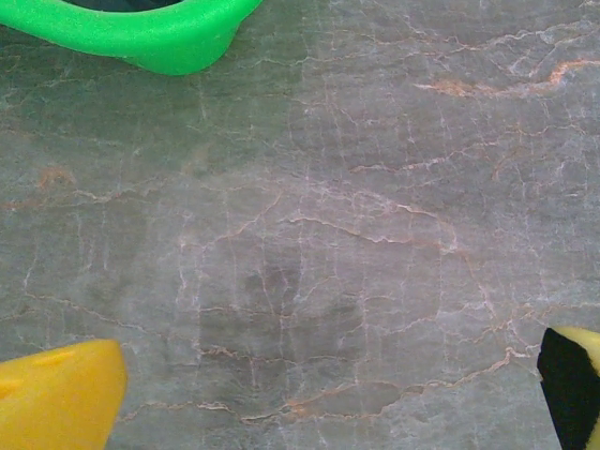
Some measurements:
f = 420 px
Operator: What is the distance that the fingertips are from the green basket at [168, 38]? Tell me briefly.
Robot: Around 12.3 centimeters, I'd say.
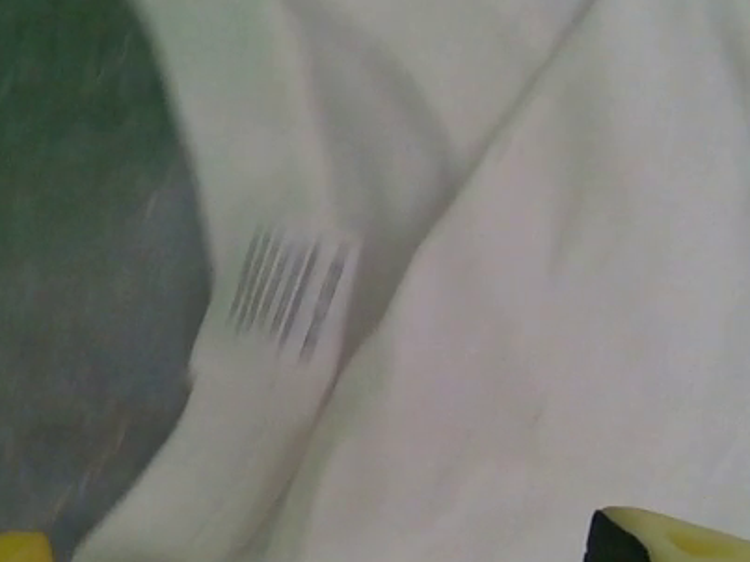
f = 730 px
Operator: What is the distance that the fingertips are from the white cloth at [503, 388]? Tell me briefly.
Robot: Around 8.0 centimeters, I'd say.
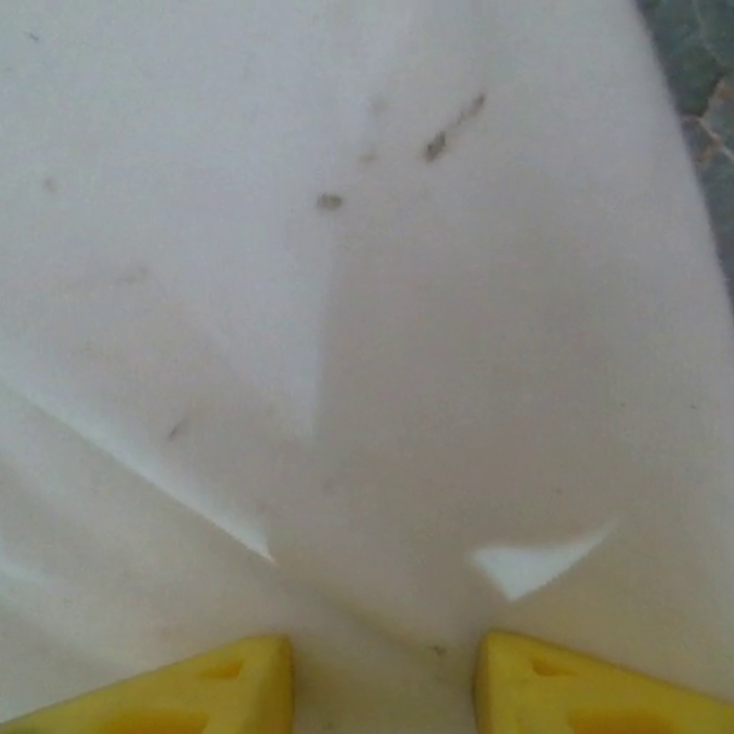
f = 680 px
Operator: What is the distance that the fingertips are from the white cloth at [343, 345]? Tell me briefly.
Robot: Around 4.4 centimeters, I'd say.
